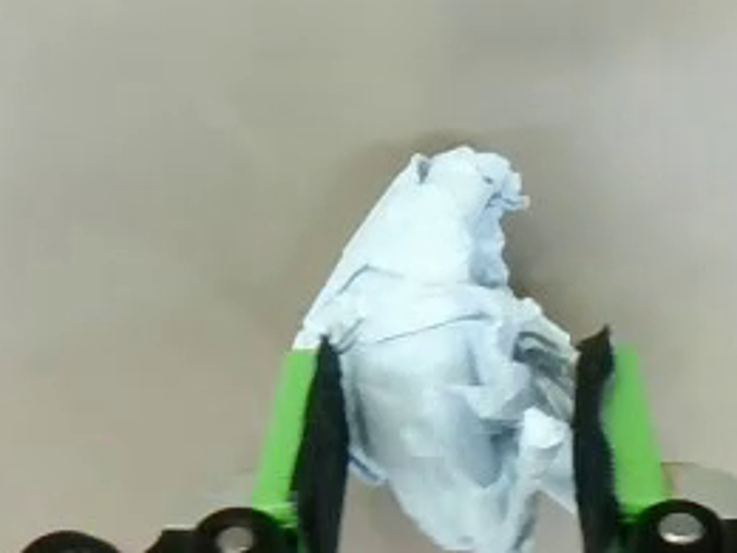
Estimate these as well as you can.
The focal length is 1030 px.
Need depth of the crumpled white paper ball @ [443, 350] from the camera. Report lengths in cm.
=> approx. 14.7 centimeters
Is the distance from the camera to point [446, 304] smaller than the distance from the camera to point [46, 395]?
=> yes
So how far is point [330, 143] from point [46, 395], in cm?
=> approx. 7.1 centimeters
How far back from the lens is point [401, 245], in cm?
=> approx. 15.3 centimeters
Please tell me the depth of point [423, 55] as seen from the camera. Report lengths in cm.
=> approx. 16.6 centimeters
